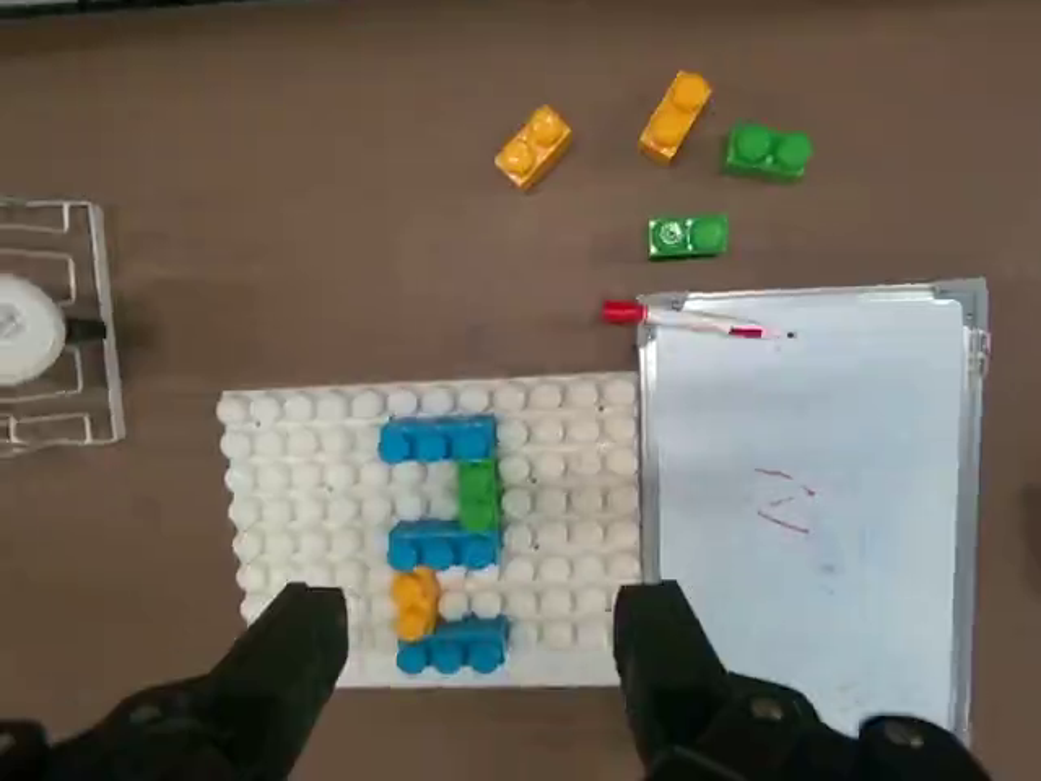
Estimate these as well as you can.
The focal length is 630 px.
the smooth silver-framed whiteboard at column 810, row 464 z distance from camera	55.1 centimetres.
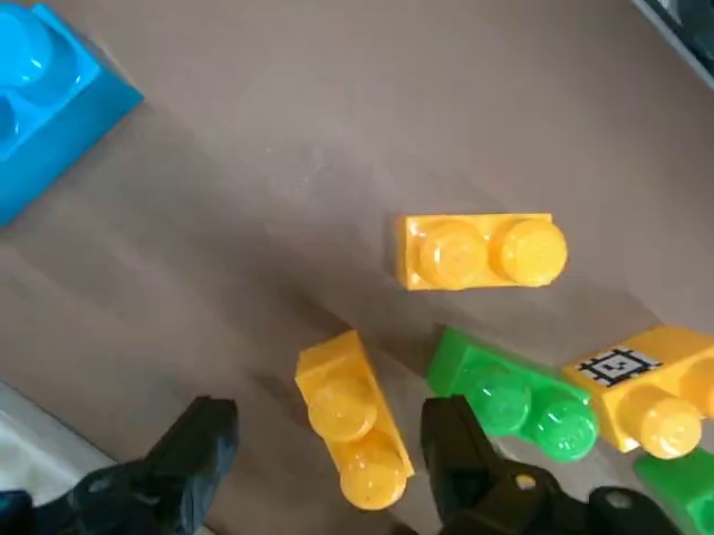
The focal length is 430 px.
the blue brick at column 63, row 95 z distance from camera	16.0 centimetres.
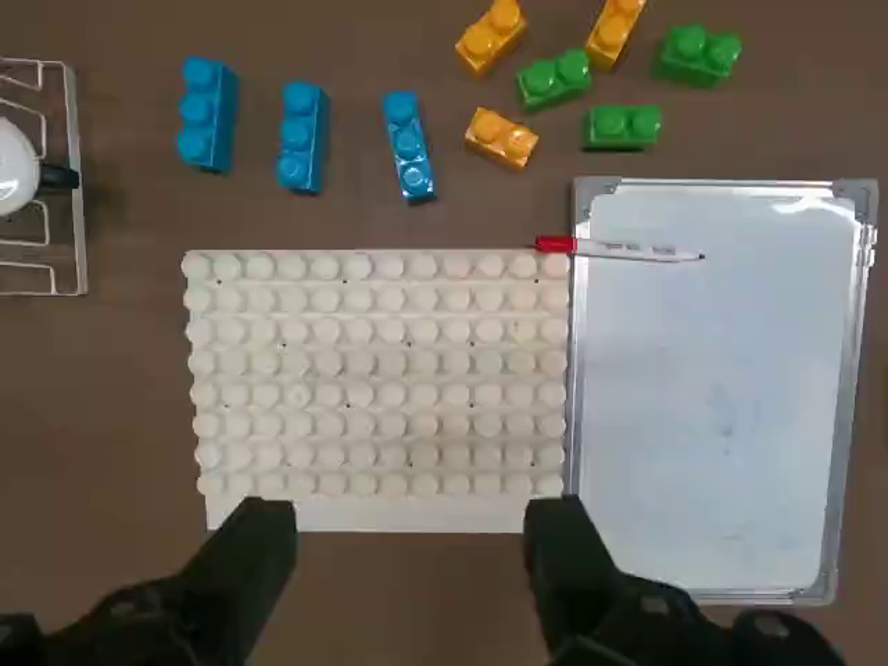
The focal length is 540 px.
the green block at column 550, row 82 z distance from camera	47.3 centimetres.
